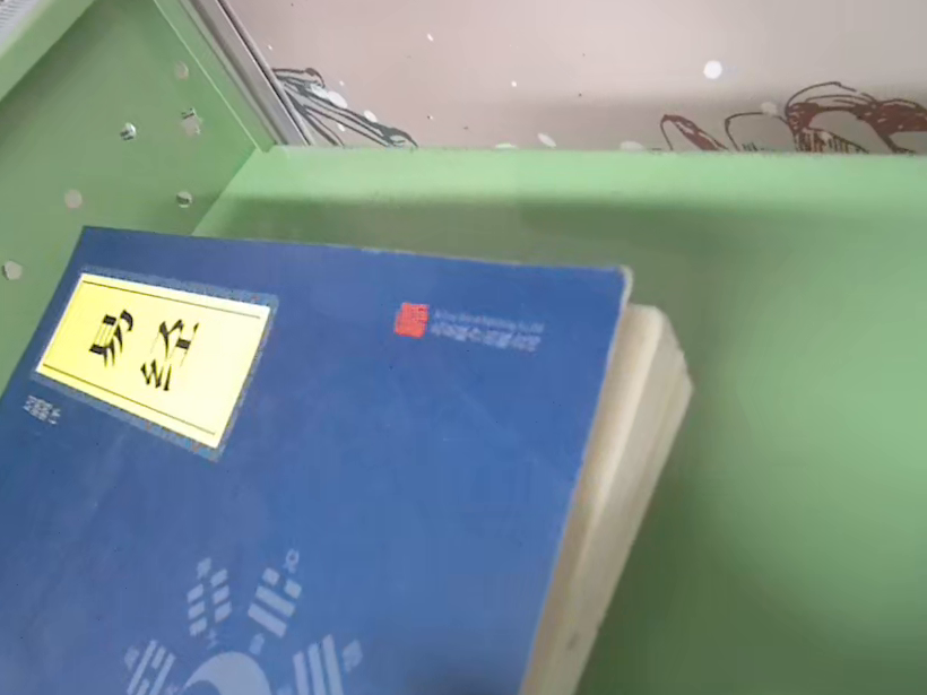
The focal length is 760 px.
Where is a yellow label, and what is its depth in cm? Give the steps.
Location: (153, 348)
Edge pixels: (126, 412), (179, 290)
Apparent size = sqrt((179 - 126)^2 + (412 - 290)^2) = 133 px
Real size: about 3.1 cm
Depth = focal length * real size / apparent size = 760 * 3.1 / 133 = 17.7 cm
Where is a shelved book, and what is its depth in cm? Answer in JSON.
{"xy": [274, 541], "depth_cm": 13.9}
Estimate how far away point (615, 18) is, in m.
0.45
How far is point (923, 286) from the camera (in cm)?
13.7
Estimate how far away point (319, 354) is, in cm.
15.2
